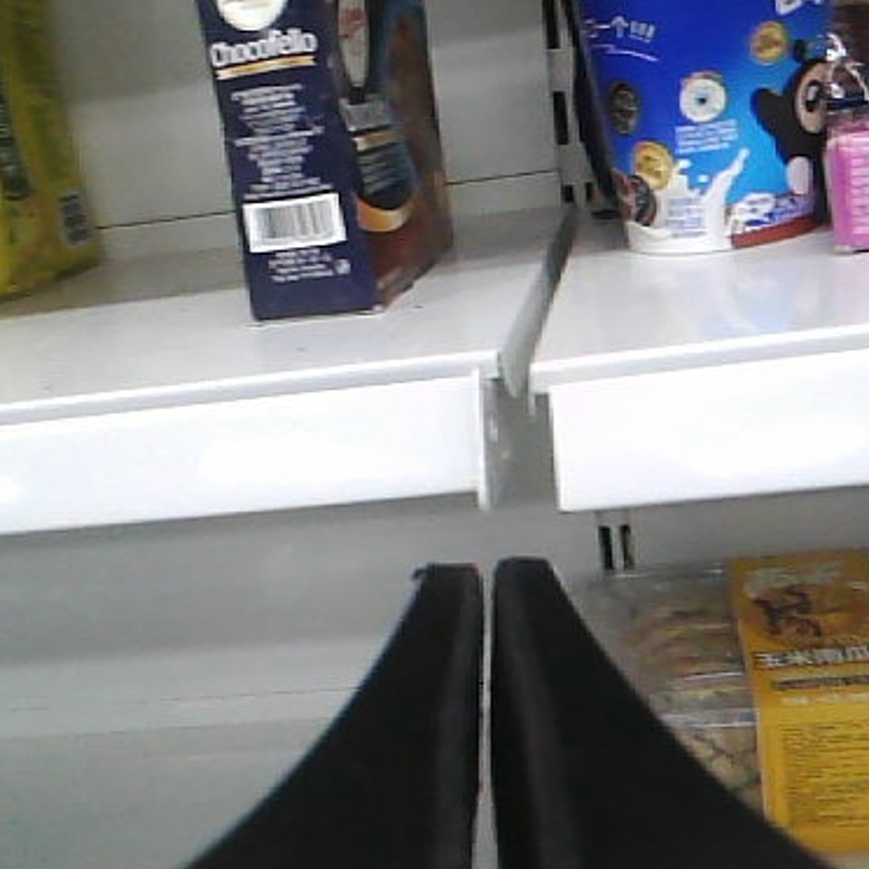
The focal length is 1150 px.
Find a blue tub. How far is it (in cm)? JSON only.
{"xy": [713, 71], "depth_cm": 36.4}
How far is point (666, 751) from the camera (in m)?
0.082
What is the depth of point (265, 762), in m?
0.681
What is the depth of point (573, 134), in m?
0.613
